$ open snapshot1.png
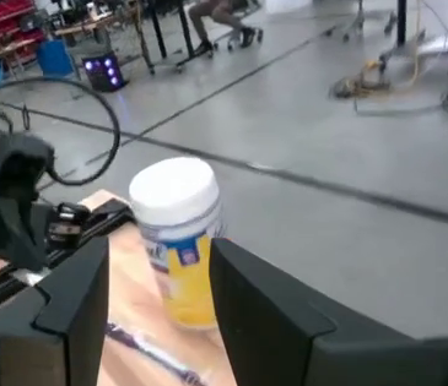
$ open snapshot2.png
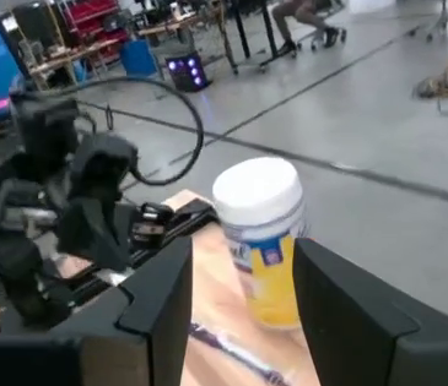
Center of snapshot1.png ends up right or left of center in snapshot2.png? Right.
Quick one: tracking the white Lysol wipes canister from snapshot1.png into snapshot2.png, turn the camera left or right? Right.
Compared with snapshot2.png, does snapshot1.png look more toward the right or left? Right.
